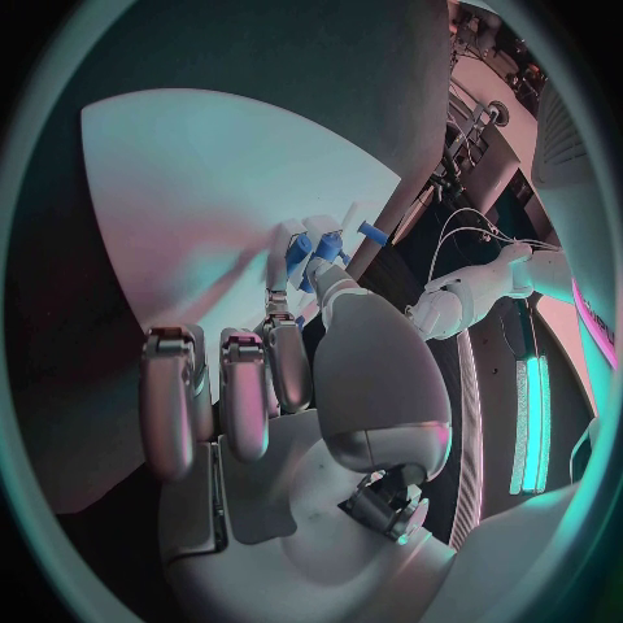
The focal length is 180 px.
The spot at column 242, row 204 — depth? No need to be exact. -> Approximately 9 centimeters.
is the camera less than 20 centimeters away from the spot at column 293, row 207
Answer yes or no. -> Yes.
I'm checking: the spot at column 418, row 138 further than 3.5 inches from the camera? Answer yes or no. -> Yes.
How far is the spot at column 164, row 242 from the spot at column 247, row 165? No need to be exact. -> Approximately 5 centimeters.
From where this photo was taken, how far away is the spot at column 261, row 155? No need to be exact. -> Approximately 8 centimeters.
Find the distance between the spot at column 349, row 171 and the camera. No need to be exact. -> Approximately 14 centimeters.
